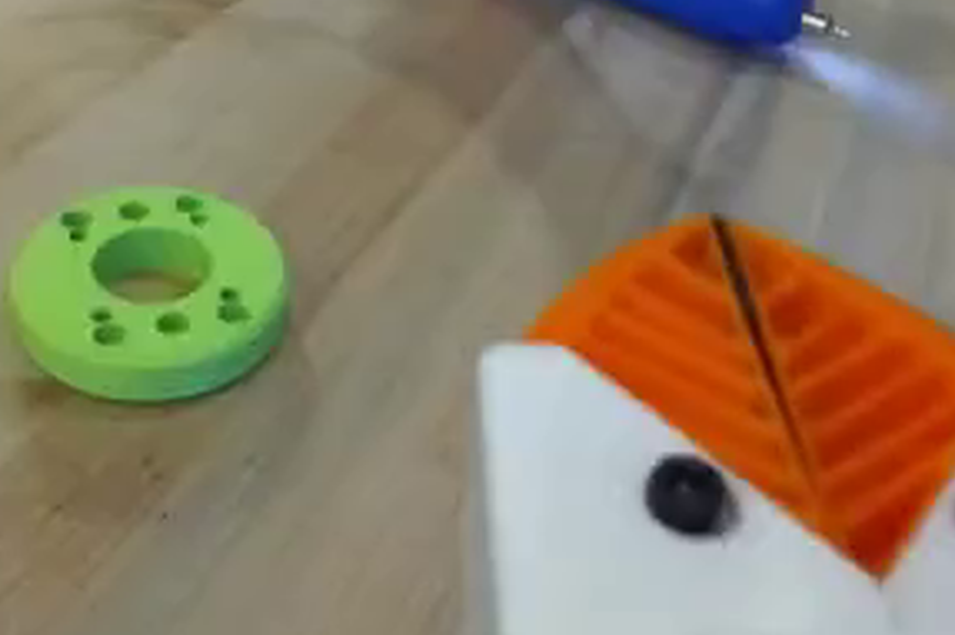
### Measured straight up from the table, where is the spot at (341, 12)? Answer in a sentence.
Its height is 0.0in.

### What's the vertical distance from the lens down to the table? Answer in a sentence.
The camera is at 11.2in.

